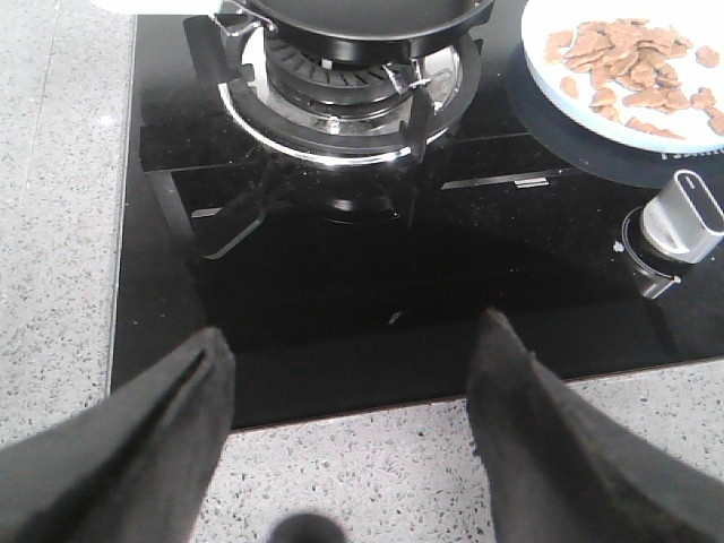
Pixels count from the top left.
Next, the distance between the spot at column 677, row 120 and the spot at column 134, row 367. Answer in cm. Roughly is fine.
roughly 37cm

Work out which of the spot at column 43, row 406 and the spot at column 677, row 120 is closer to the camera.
the spot at column 43, row 406

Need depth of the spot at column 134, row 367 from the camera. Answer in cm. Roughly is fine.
roughly 28cm

